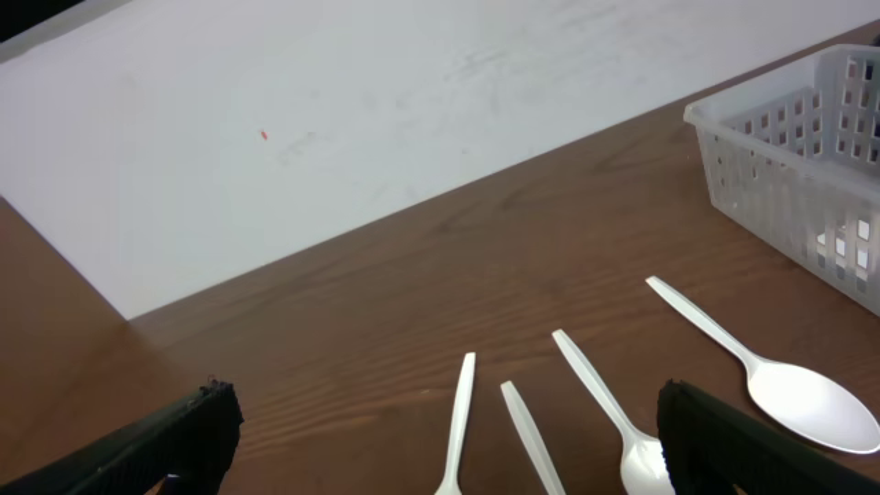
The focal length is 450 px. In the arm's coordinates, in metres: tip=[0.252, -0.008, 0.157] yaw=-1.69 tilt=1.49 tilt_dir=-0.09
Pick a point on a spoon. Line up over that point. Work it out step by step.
Spoon: pixel (802, 399)
Going straight down, the gripper lands: below the image
Gap right in the image ≈ 0.132 m
Gap up in the image ≈ 0.087 m
Image right, in the arm's axes = (cos(yaw), sin(yaw)) = (cos(-1.69), sin(-1.69)) = (-0.119, -0.993)
Image up, in the arm's axes = (-sin(yaw), cos(yaw)) = (0.993, -0.119)
Move = gap right × image right + gap up × image up = 0.132 × (-0.119, -0.993) + 0.087 × (0.993, -0.119) = (0.071, -0.141) m
Target = tip + move = (0.252, -0.008) + (0.071, -0.141) = (0.323, -0.149) m
Distance to move = √(0.071² + (-0.141)²) = 0.158 m
Lined up to begin with (within 0.02 m)? 0.158 ≥ 0.02, so no
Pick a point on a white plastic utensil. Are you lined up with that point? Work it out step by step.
White plastic utensil: pixel (527, 428)
Going straight down, the gripper lands: below the image
Gap right in the image ≈ -0.008 m
Gap up in the image ≈ 0.114 m
Image right, in the arm's axes = (cos(yaw), sin(yaw)) = (cos(-1.69), sin(-1.69)) = (-0.119, -0.993)
Image up, in the arm's axes = (-sin(yaw), cos(yaw)) = (0.993, -0.119)
Move = gap right × image right + gap up × image up = -0.008 × (-0.119, -0.993) + 0.114 × (0.993, -0.119) = (0.114, -0.006) m
Target = tip + move = (0.252, -0.008) + (0.114, -0.006) = (0.366, -0.014) m
Distance to move = √(0.114² + (-0.006)²) = 0.114 m
Lined up (within 0.02 m)? 0.114 ≥ 0.02, so no
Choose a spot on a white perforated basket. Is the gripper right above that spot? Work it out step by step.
White perforated basket: pixel (787, 125)
Going straight down, the gripper lands: below the image
Gap right in the image ≈ 0.248 m
Gap up in the image ≈ 0.289 m
Image right, in the arm's axes = (cos(yaw), sin(yaw)) = (cos(-1.69), sin(-1.69)) = (-0.119, -0.993)
Image up, in the arm's axes = (-sin(yaw), cos(yaw)) = (0.993, -0.119)
Move = gap right × image right + gap up × image up = 0.248 × (-0.119, -0.993) + 0.289 × (0.993, -0.119) = (0.257, -0.281) m
Target = tip + move = (0.252, -0.008) + (0.257, -0.281) = (0.509, -0.289) m
Distance to move = √(0.257² + (-0.281)²) = 0.381 m
Lined up (within 0.02 m)? 0.381 ≥ 0.02, so no
